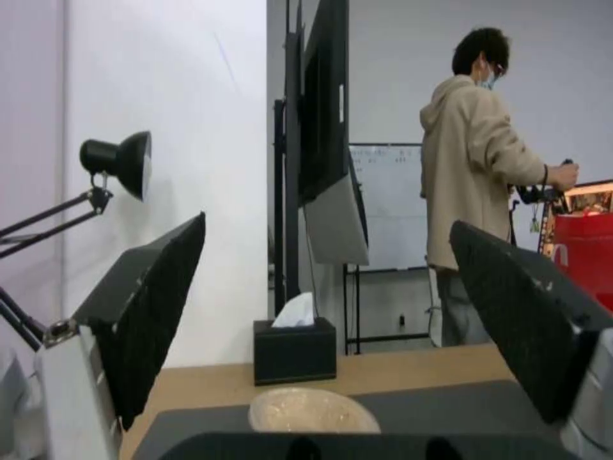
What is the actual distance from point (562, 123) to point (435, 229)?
10.555 feet

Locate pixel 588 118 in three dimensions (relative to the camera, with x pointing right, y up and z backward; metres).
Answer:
(3.247, 0.964, -3.565)

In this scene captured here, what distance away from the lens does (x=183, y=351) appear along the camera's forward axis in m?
0.900

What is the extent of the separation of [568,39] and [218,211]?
14.689ft

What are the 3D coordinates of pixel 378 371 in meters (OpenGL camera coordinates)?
(0.202, -0.296, -0.867)

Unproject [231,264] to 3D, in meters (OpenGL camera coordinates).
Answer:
(-0.224, -0.076, -0.935)

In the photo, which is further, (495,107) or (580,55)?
(580,55)

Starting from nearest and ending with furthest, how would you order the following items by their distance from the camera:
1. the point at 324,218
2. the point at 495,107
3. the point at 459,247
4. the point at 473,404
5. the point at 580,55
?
the point at 459,247 → the point at 473,404 → the point at 495,107 → the point at 324,218 → the point at 580,55

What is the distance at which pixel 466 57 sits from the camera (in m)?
1.534

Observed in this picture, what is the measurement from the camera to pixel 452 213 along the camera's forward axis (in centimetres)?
141.0

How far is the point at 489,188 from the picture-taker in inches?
52.66

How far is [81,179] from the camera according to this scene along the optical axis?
86.4cm

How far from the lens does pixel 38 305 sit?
2.666ft

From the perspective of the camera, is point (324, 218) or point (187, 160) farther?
point (324, 218)

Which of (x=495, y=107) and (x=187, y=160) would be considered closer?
(x=187, y=160)

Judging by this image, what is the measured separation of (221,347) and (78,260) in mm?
436

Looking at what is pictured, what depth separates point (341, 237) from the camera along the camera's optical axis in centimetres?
211.8

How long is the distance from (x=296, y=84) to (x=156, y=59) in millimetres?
429

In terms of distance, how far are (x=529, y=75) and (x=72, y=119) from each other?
427.0 cm

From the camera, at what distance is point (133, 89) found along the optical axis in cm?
88.5

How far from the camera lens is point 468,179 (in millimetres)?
1353

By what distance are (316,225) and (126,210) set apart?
1.430 metres

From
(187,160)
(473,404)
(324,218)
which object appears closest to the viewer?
(473,404)
